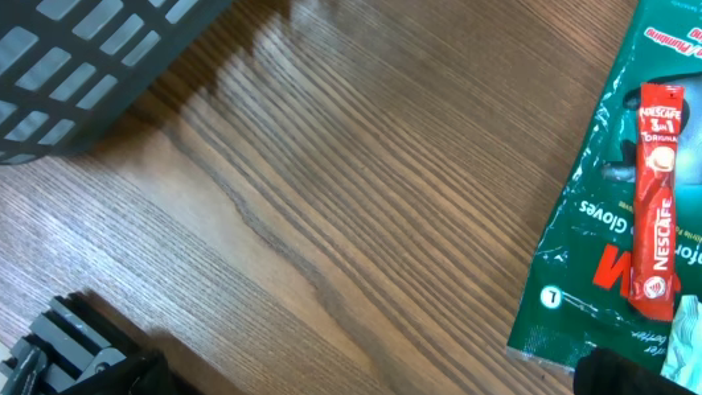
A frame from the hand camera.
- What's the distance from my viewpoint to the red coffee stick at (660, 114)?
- ~0.281 metres
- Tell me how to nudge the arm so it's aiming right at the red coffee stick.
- 0.185 metres to the right, 0.011 metres up
